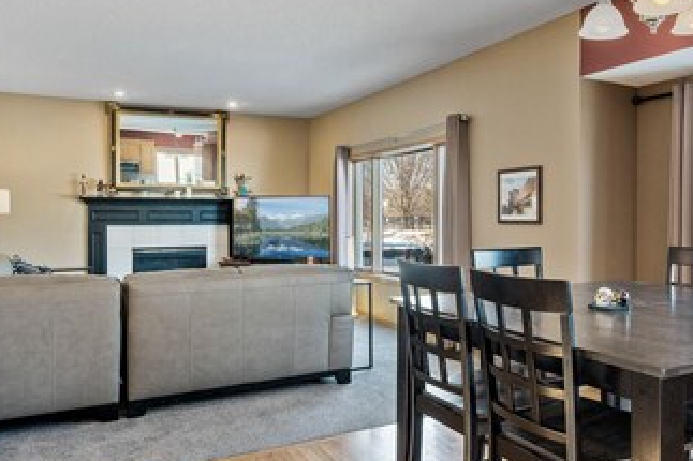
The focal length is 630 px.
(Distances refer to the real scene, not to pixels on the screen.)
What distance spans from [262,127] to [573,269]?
5.90 metres

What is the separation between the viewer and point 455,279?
6.65ft

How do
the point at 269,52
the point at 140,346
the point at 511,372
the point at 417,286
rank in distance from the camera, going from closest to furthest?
the point at 511,372 < the point at 417,286 < the point at 140,346 < the point at 269,52

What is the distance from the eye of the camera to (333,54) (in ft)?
18.9

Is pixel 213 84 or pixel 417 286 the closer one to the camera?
pixel 417 286

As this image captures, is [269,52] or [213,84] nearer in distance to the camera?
[269,52]

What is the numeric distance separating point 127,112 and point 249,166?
1.65 metres

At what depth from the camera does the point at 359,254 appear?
8.21m

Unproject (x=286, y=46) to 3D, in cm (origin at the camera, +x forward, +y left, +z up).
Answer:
(555, 48, 158)

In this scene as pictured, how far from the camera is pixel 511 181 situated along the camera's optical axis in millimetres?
4945

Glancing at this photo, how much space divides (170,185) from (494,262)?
6460mm

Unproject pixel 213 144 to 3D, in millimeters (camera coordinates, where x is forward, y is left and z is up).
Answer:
(9001, 1732, 1167)

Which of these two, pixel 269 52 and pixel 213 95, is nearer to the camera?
pixel 269 52

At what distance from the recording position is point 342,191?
8.11 meters

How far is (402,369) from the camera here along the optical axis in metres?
2.65

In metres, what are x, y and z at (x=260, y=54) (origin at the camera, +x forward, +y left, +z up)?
(5.88, 0.73, 1.58)

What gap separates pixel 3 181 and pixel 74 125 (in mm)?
1004

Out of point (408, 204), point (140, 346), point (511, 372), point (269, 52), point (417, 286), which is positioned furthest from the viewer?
point (408, 204)

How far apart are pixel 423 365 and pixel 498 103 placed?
3287 millimetres

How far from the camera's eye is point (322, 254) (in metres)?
8.44

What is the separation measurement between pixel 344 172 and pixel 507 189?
11.0 ft

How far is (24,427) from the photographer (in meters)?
4.07

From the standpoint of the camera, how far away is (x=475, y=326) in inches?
78.3
